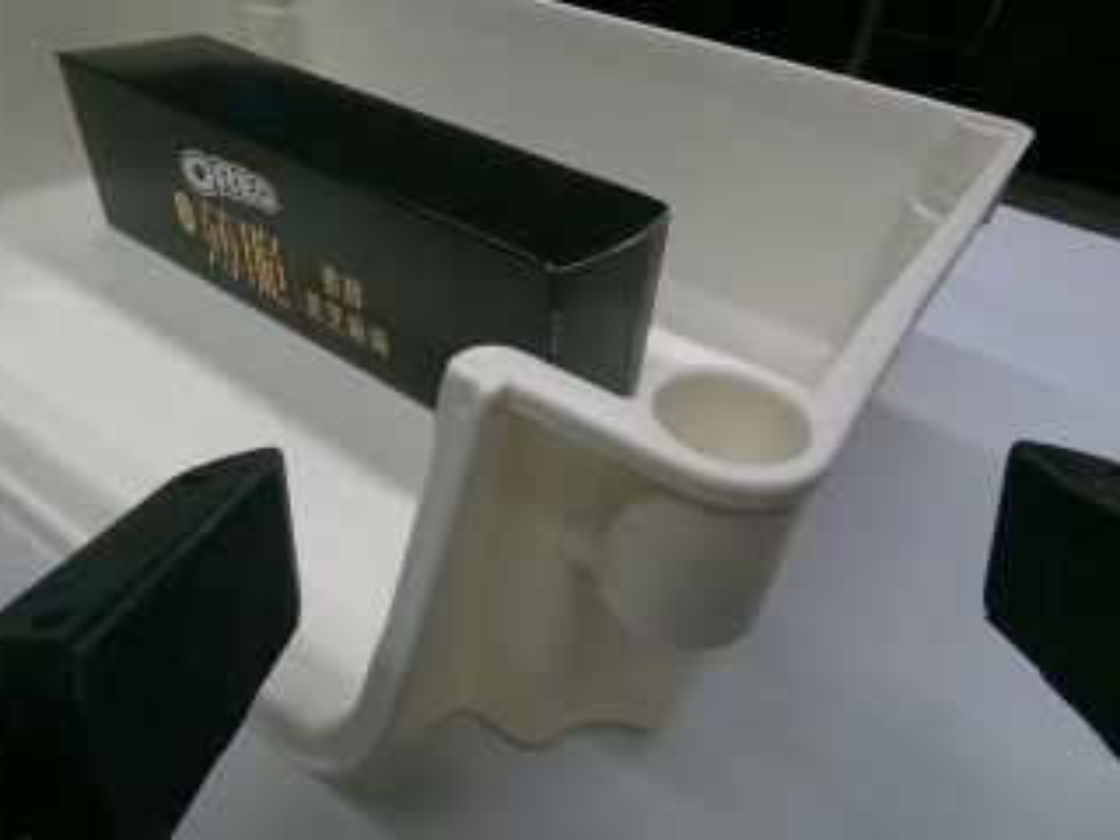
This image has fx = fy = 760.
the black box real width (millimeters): 69
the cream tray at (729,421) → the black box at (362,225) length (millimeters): 126
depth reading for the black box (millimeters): 178
